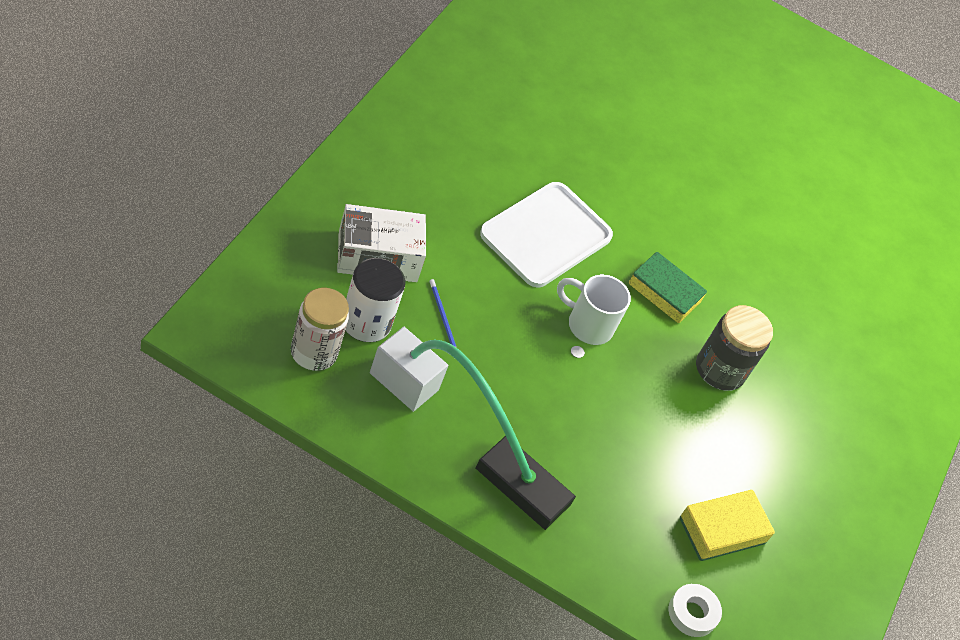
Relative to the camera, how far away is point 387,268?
2.094 meters

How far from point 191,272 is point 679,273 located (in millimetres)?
1102

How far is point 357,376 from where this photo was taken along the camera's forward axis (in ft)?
6.924

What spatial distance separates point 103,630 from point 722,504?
109.4 cm

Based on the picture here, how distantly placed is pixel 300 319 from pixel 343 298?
6.5cm

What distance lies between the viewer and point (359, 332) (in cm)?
212.7

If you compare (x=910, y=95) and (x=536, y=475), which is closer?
(x=536, y=475)

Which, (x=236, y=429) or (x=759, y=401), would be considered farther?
(x=236, y=429)

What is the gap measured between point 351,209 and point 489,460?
0.435 metres

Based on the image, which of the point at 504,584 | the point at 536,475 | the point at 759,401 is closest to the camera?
the point at 536,475

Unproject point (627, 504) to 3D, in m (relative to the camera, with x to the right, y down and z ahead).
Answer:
(0.206, 0.258, 2.093)

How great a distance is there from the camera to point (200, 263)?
118.20 inches

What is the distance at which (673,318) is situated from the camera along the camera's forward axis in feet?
7.562

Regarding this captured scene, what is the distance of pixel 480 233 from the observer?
2.316 meters

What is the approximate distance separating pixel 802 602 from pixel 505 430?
1.663 feet

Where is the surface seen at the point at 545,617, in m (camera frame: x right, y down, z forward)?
(0.119, 0.542, 2.727)

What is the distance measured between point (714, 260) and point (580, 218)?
227 mm

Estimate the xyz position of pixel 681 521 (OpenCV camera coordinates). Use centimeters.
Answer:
(28.2, 28.2, 209.5)

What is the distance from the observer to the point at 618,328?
89.49 inches

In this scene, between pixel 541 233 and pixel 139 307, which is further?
pixel 139 307

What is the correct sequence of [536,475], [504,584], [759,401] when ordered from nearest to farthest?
[536,475]
[759,401]
[504,584]

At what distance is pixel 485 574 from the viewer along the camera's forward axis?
274.9 centimetres

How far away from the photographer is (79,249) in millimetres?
2953
